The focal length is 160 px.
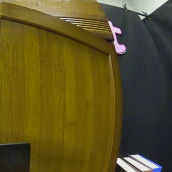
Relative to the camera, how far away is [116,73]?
33.0 centimetres

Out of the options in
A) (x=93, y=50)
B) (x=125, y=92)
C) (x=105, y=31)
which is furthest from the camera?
(x=125, y=92)

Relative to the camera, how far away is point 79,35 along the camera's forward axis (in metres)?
0.26

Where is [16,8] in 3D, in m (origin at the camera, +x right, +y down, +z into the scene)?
(-0.078, -0.131, 0.186)

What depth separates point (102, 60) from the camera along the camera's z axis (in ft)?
0.99

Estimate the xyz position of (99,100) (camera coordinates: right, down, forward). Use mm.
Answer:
(24, 27, 275)

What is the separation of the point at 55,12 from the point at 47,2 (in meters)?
0.05

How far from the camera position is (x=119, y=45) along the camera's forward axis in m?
1.03

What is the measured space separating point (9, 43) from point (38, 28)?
54 mm

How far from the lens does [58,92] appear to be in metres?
0.21

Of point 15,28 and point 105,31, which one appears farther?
point 105,31

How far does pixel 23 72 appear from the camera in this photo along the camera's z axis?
178 millimetres

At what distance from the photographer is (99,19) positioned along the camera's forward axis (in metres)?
0.36

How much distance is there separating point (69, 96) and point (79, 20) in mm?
227

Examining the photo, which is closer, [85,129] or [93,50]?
[85,129]

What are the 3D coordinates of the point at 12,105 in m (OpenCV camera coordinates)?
(-0.083, 0.024, 0.160)

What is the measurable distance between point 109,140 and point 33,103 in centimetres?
18.3

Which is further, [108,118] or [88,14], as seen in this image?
[88,14]

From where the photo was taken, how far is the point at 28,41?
19.1 centimetres

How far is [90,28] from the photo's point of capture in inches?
13.53

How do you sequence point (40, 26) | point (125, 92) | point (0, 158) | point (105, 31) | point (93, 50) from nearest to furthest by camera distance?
point (0, 158), point (40, 26), point (93, 50), point (105, 31), point (125, 92)

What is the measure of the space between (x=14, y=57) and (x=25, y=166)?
14.2 cm

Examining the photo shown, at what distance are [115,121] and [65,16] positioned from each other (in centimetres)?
27.6
